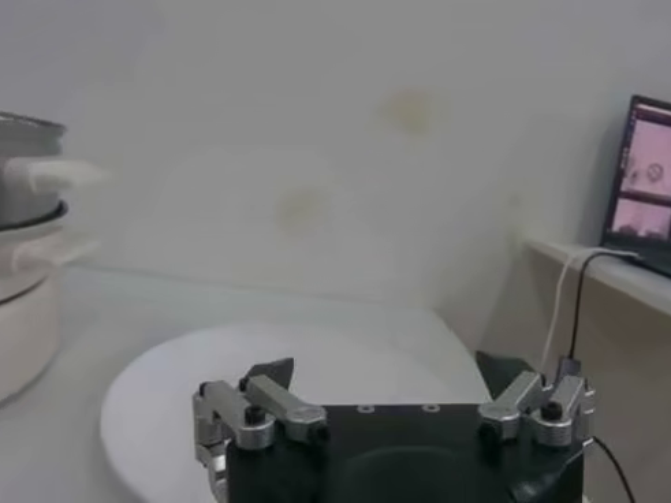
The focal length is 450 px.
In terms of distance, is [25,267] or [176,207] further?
[176,207]

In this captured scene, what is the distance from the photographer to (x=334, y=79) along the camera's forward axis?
0.679m

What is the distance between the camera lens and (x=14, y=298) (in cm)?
36.9

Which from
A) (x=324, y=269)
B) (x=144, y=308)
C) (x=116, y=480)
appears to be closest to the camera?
(x=116, y=480)

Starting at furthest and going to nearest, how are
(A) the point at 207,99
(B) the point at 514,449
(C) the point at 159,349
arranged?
(A) the point at 207,99 → (C) the point at 159,349 → (B) the point at 514,449

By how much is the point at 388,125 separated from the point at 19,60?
527mm

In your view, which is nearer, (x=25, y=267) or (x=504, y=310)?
(x=25, y=267)

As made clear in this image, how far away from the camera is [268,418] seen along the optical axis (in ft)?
0.495

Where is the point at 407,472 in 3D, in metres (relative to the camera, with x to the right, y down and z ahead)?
(0.021, 0.064, 0.129)

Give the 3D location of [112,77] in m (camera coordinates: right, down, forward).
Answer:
(-0.316, -0.248, 0.665)

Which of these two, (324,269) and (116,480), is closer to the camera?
(116,480)

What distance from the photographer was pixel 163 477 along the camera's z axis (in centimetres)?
31.2

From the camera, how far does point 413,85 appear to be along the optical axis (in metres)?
0.691

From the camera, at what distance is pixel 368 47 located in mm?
672

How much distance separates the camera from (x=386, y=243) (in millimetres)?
748

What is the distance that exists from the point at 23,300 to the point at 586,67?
817mm

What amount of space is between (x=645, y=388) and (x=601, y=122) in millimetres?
518

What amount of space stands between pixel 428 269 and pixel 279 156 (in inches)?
12.19

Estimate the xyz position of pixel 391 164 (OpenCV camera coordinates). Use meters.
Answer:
(0.091, -0.138, 0.717)

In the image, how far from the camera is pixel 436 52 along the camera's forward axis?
0.683 metres

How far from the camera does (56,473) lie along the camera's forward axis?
1.042 feet

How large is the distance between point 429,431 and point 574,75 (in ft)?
2.477

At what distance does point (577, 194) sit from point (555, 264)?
0.423 feet
